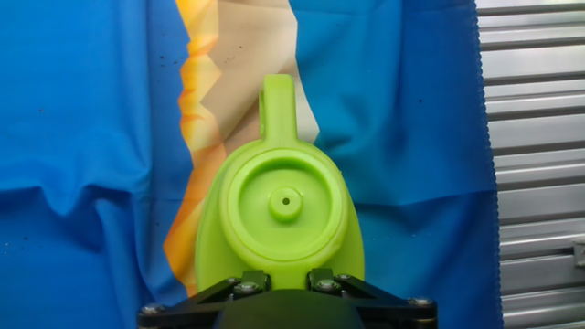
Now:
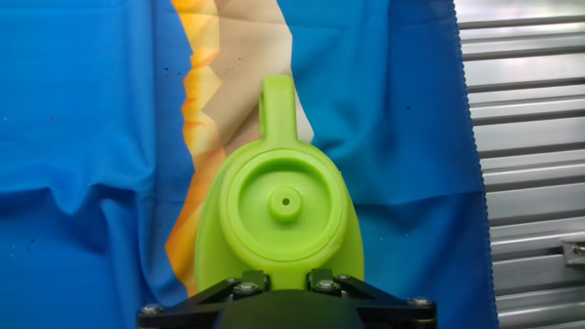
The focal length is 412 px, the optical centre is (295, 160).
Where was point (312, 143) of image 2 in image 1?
[316, 140]
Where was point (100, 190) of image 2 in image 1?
[93, 191]
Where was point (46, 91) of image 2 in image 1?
[34, 81]
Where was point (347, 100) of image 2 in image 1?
[355, 94]
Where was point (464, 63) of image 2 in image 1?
[482, 53]
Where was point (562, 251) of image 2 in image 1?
[573, 252]
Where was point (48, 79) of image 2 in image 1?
[36, 67]
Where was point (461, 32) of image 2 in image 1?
[479, 19]
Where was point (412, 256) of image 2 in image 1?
[418, 257]
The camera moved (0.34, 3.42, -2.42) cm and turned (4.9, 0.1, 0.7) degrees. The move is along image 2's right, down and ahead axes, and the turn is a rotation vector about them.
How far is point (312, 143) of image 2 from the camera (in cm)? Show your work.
Same point in image 1: (316, 140)
Lens distortion: small
Without the rotation = (316, 140) rotated by (-4.9, -0.1, -0.7) degrees = (315, 175)
Shift in y = 175 - 143 = 32 px
Pixels from centre = 175 - 160 = 15 px
Depth = (focal length * move down - pixels from centre * move ahead) / shift = (412 * 3.42 - 15 * (-2.42)) / 32 = (1409.04 - (-36.3)) / 32 = 1445.34 / 32 = 45.2 cm
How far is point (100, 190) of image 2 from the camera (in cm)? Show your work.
Same point in image 1: (93, 191)
Lens distortion: small
Without the rotation = (93, 191) rotated by (-4.9, -0.1, -0.7) degrees = (91, 229)
Shift in y = 229 - 190 = 39 px
Pixels from centre = 229 - 160 = 69 px
Depth = (focal length * move down - pixels from centre * move ahead) / shift = (412 * 3.42 - 69 * (-2.42)) / 39 = (1409.04 - (-166.98)) / 39 = 1576.02 / 39 = 40.4 cm
